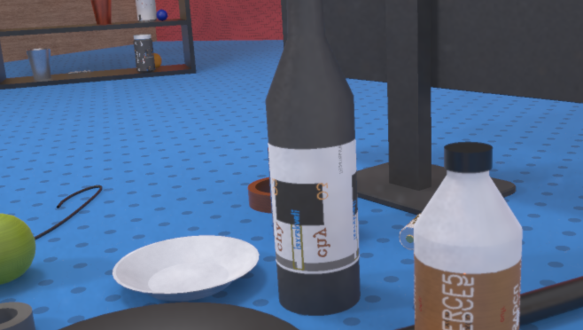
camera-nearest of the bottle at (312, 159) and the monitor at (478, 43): the bottle
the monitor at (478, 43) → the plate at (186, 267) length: 0.427 m
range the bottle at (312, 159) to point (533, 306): 0.215 m
